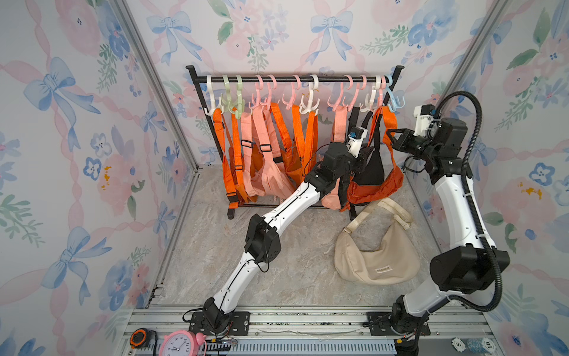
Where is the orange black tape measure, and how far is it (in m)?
(139, 337), 0.705 m
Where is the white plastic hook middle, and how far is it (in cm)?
(314, 82), 66.8 cm
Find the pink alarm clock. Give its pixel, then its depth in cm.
(176, 342), 70.0 cm
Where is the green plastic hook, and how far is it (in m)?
(234, 103), 0.778 m
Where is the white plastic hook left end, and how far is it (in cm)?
(215, 109), 75.6 cm
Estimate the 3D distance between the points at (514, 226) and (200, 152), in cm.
131.2
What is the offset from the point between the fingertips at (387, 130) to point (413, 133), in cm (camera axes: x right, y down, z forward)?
3.6, 3.3, -9.2
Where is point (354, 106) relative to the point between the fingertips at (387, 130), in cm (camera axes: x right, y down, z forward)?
-11.4, -7.9, -0.6
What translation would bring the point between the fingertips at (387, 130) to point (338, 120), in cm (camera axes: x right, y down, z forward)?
-16.7, -3.5, 0.3
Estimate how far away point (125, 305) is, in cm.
74.8
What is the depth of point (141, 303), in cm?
83.2
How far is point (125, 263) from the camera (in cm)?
74.2
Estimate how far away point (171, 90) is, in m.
0.934
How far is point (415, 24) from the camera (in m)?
0.766
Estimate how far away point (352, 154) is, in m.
0.718
